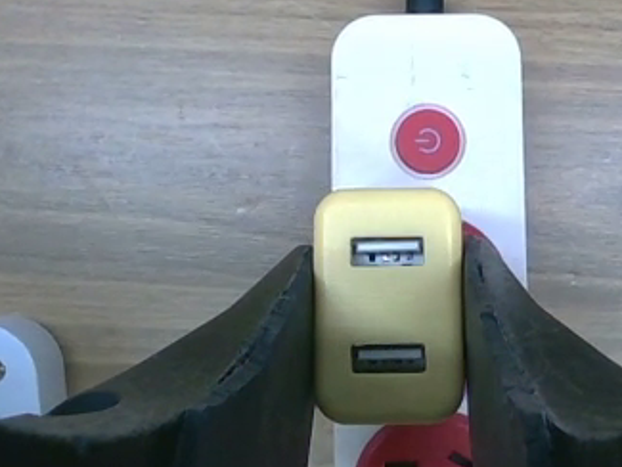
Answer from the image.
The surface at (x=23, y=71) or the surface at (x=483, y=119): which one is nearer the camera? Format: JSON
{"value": "surface at (x=483, y=119)"}
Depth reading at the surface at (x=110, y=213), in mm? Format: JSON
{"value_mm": 214}
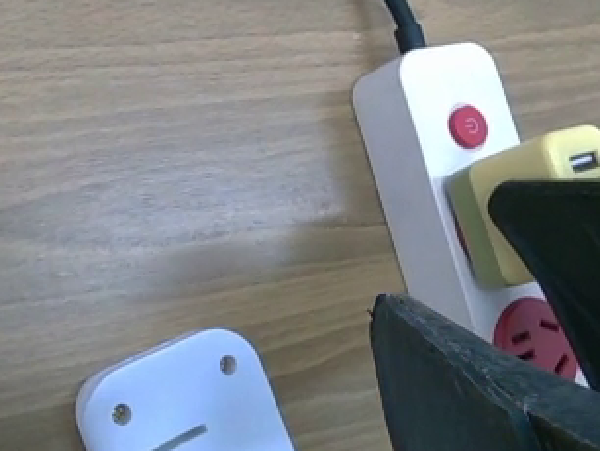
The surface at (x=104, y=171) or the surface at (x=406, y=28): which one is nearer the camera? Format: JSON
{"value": "surface at (x=104, y=171)"}
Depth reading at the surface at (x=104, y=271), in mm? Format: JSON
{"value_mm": 230}
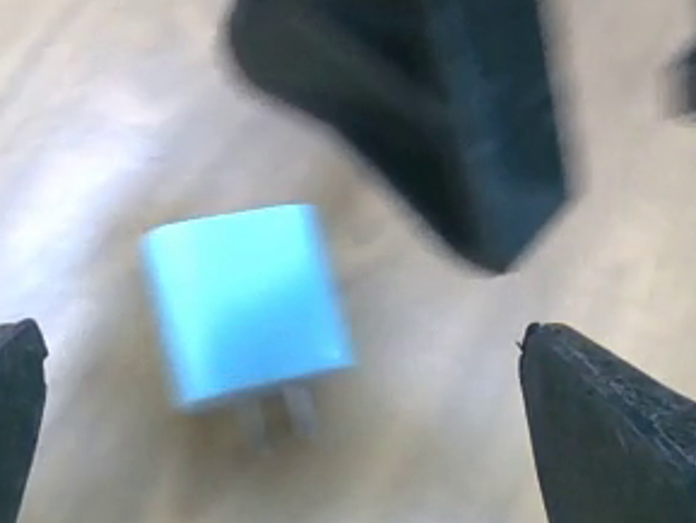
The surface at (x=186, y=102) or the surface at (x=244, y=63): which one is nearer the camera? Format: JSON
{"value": "surface at (x=244, y=63)"}
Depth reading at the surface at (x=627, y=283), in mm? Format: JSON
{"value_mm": 288}
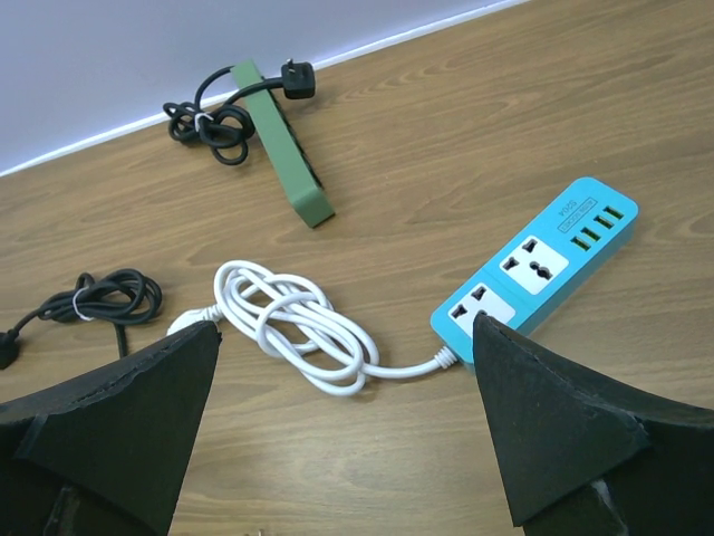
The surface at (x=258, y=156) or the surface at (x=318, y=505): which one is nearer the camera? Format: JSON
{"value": "surface at (x=318, y=505)"}
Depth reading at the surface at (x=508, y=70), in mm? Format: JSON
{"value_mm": 424}
